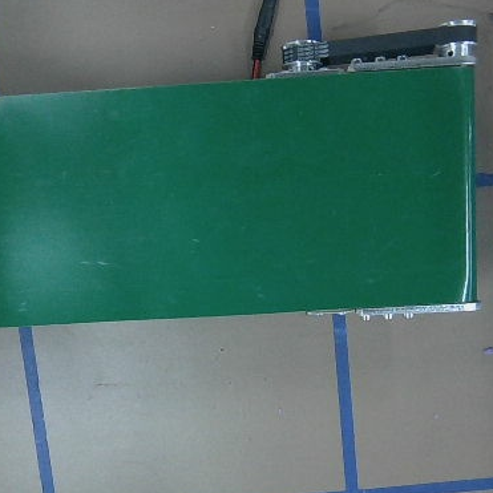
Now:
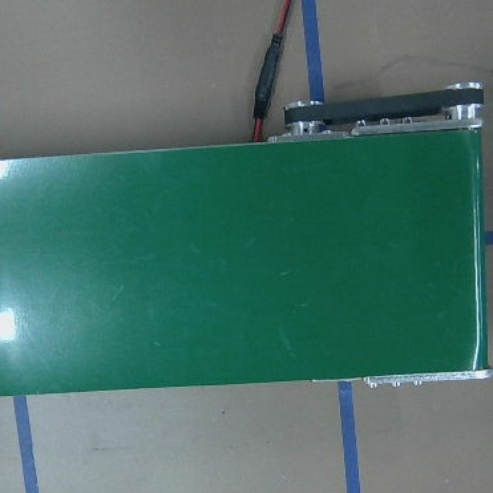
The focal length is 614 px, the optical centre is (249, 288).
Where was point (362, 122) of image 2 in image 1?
[358, 60]
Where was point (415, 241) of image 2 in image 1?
[408, 176]
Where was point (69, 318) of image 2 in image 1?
[73, 251]
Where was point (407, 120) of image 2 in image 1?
[401, 57]
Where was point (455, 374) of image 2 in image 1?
[444, 306]
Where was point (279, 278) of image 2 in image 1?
[276, 212]
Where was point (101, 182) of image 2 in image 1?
[103, 118]
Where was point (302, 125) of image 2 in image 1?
[299, 64]
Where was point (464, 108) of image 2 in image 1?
[457, 45]
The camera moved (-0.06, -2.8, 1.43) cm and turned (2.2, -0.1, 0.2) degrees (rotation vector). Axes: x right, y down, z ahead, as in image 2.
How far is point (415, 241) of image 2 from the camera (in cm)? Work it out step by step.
Same point in image 1: (408, 176)
Lens distortion: small
Without the rotation = (408, 176) rotated by (-2.2, 0.1, -0.2) degrees = (408, 200)
Disparity in y = 200 - 241 = -41 px
Pixels from centre = 200 - 288 = -88 px
Depth = (focal length × move down - pixels from centre × move ahead) / disparity = (614 × (-2.8) - (-88) × 1.43) / (-41) = (-1719.2 - (-125.84)) / (-41) = -1593.36 / (-41) = 38.9 cm
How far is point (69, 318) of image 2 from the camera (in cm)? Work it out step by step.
Same point in image 1: (73, 251)
Lens distortion: small
Without the rotation = (73, 251) rotated by (-2.2, 0.1, -0.2) degrees = (74, 275)
Disparity in y = 275 - 318 = -43 px
Pixels from centre = 275 - 288 = -13 px
Depth = (focal length × move down - pixels from centre × move ahead) / disparity = (614 × (-2.8) - (-13) × 1.43) / (-43) = (-1719.2 - (-18.59)) / (-43) = -1700.61 / (-43) = 39.5 cm
